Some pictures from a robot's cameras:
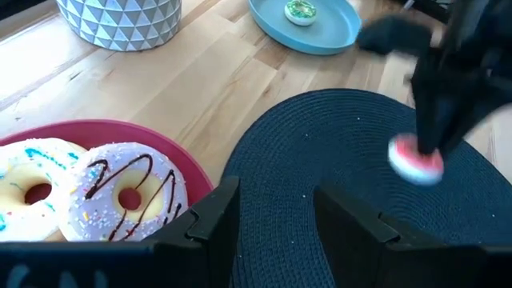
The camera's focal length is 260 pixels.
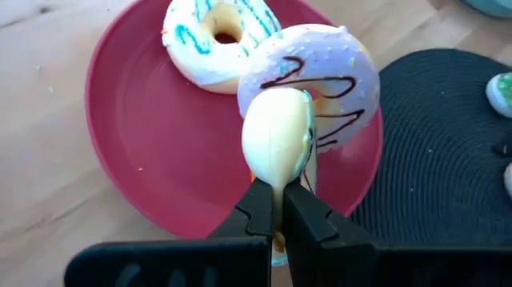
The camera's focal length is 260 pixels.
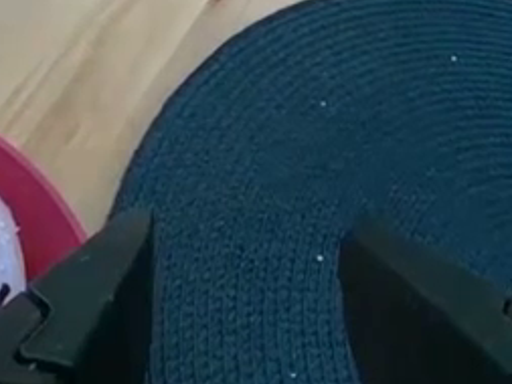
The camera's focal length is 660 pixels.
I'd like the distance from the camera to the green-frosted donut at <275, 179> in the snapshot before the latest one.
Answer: 3.7 in.
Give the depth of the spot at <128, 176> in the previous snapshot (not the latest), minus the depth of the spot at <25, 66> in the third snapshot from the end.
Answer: -3.8 in.
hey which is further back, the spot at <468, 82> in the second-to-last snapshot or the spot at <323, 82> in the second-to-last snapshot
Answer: The spot at <468, 82> in the second-to-last snapshot.
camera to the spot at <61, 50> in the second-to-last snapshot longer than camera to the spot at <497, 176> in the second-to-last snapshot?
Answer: No.
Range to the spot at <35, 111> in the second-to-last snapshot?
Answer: 6.4 in.
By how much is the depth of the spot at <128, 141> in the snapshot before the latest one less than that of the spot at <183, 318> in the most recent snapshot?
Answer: 2.5 in.
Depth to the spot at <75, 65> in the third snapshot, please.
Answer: 10.5 in.
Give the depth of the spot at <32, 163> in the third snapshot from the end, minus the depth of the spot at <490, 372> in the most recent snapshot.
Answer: 4.4 in.
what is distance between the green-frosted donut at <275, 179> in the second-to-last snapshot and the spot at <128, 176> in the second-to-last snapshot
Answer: 4.1 in.
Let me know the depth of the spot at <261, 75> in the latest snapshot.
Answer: 11.4 in.
